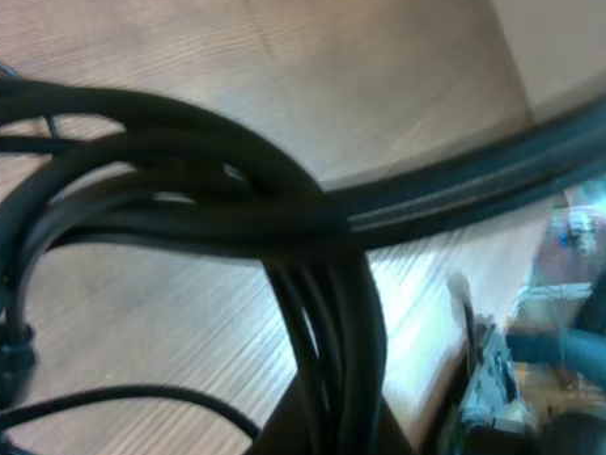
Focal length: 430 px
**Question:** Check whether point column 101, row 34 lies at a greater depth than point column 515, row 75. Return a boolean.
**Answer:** False

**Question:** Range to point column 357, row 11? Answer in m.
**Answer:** 0.406 m.

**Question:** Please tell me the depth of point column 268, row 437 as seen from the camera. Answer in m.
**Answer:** 0.061 m.

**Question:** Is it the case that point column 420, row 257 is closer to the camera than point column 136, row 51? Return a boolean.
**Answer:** False

